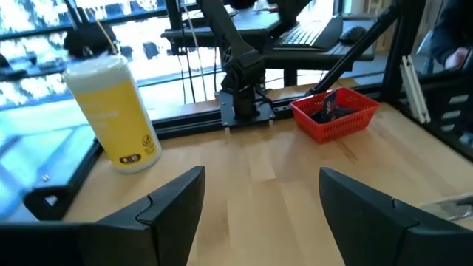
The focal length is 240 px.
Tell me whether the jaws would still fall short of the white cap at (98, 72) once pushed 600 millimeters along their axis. no
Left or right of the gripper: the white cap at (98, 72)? left
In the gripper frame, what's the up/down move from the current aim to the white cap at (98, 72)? up by 20 millimeters
